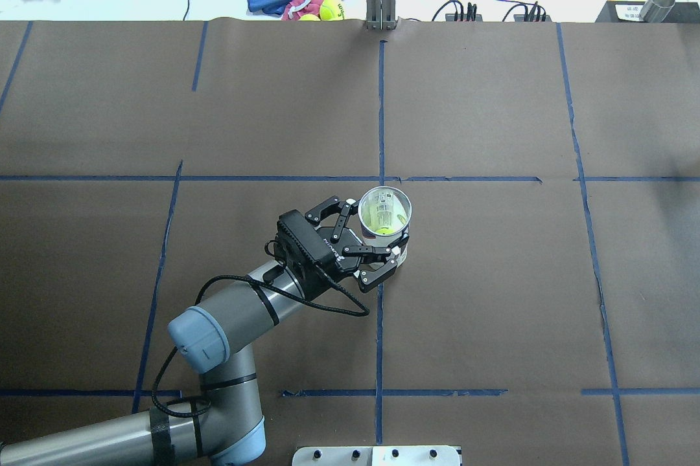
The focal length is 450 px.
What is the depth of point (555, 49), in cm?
101.9
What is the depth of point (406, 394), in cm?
75.7
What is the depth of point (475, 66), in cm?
99.4
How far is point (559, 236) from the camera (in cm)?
85.8
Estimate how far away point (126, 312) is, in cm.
79.7
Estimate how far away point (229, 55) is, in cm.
99.3
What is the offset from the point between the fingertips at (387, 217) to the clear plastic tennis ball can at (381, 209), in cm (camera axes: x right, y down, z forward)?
-1.1, -1.4, 3.8
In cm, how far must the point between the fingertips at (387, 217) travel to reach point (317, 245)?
17.5
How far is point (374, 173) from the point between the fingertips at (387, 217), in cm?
24.5
